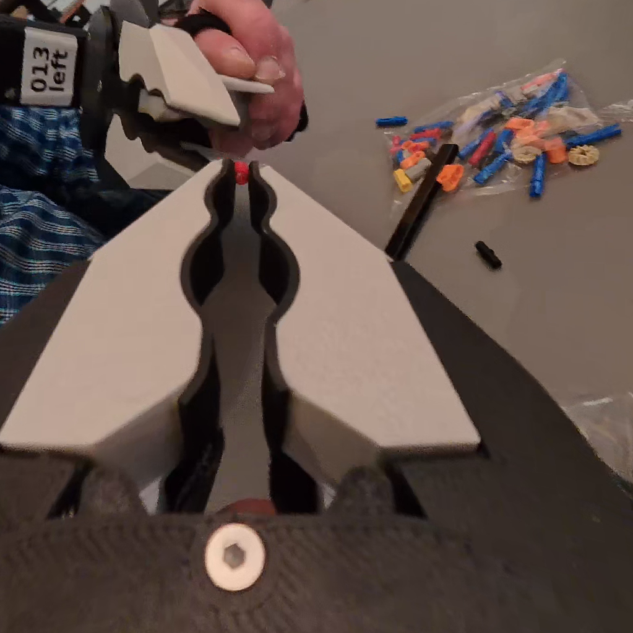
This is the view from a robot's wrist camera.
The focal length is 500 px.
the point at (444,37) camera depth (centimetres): 37.8
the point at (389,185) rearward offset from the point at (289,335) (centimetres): 23.4
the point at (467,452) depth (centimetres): 7.2
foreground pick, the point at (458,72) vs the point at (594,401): point at (594,401)
